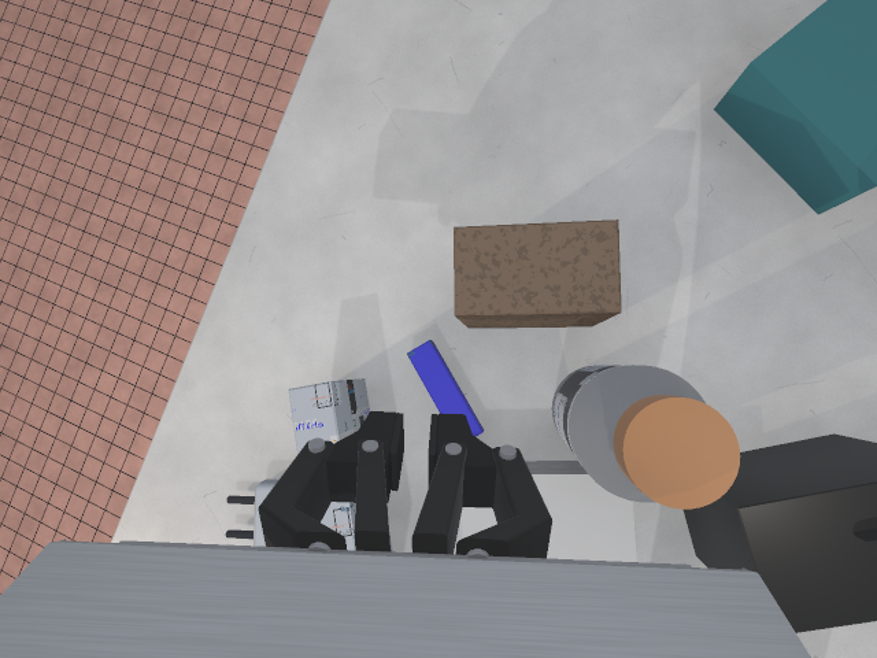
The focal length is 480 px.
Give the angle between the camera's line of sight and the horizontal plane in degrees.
80 deg.
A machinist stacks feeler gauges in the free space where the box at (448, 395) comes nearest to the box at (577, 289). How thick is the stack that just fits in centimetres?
2cm.
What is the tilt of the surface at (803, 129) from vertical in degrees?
0 deg.
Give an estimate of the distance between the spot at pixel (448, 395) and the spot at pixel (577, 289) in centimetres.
10cm.
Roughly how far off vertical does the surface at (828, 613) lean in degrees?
90 deg.
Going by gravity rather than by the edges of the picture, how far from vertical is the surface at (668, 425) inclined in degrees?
90 deg.
